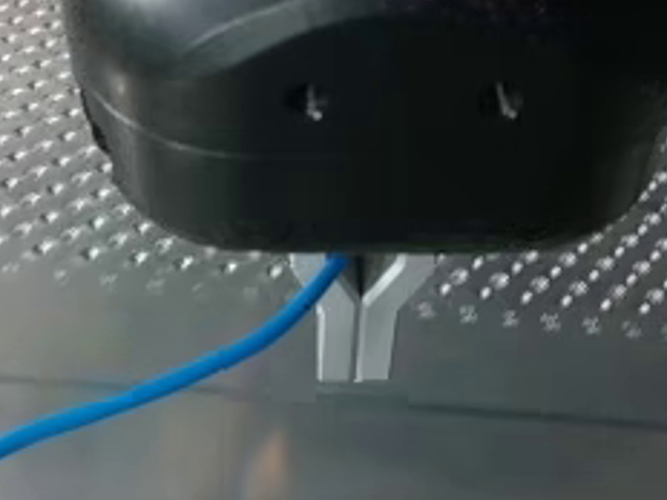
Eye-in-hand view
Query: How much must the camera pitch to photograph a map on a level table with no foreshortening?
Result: 50°
